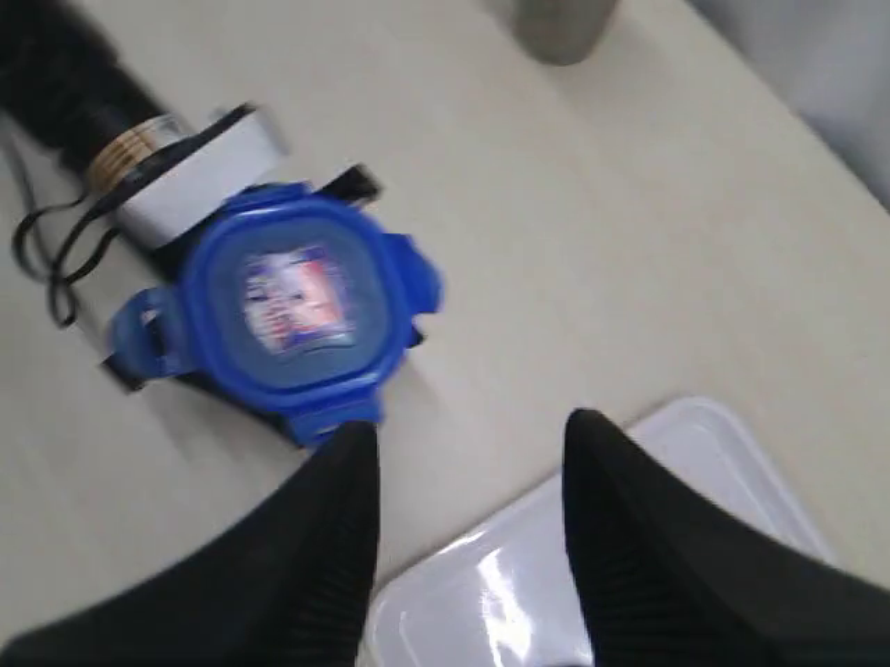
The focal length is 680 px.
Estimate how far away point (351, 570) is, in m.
0.095
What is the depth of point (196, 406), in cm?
42.8
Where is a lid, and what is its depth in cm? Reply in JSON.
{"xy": [298, 309], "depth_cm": 27.3}
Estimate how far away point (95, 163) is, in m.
0.337
